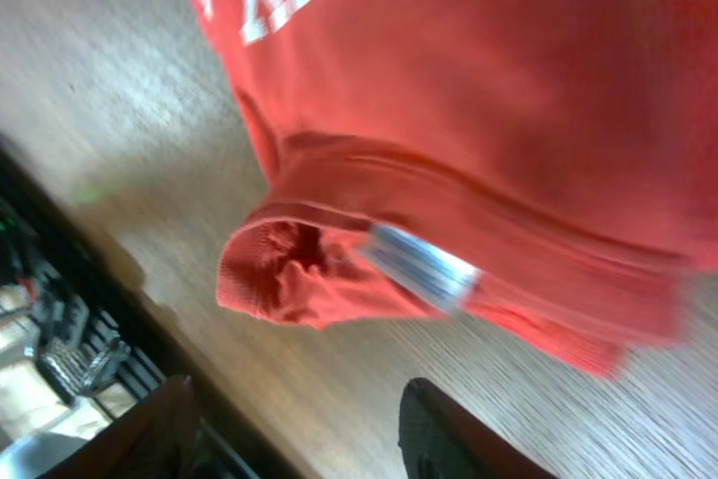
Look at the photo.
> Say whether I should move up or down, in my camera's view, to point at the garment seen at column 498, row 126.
Up.
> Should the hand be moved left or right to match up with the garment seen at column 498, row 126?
Right.
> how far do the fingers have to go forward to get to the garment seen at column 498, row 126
57 mm.
